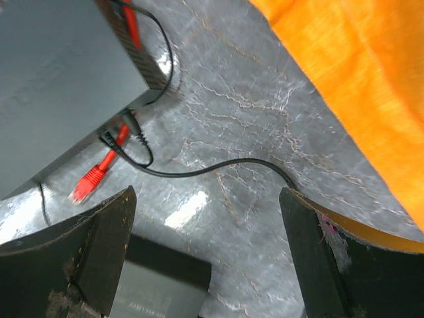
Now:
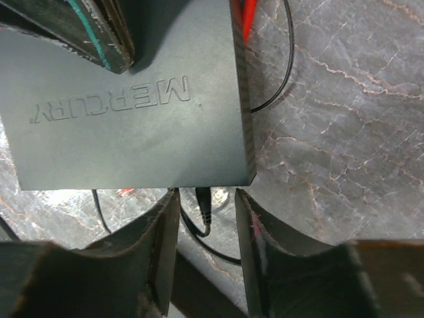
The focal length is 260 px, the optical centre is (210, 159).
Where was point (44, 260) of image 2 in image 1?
on the gripper
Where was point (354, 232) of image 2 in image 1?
[252, 203]
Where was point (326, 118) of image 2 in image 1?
[220, 126]
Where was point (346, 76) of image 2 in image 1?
[228, 97]
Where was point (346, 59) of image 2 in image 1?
[226, 87]
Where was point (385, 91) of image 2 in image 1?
[252, 105]
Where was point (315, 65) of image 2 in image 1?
[208, 92]
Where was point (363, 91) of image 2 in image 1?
[239, 106]
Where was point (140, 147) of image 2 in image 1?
moved
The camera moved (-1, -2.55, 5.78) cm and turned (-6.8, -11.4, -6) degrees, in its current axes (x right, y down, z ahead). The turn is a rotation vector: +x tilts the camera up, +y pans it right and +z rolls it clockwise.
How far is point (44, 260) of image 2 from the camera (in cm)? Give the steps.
Match in image 1: it moves with the camera, so can't triangulate
Depth ≈ 3.3 cm
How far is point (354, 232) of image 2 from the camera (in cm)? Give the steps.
Match in image 1: (252, 203)
Lens distortion: small
With the camera's turn undone = (252, 203) rotated by (6.8, 11.4, 6) degrees = (303, 180)
Shift in y = 180 − 232 = -52 px
Pixels from centre = 180 − 159 = 21 px
Depth = (focal length × move down − pixels from centre × move ahead) ÷ shift = (260 × (-2.55) − 21 × 5.78) ÷ (-52) = (-663 − 121.38) ÷ (-52) = -784.38 ÷ (-52) = 15.1 cm
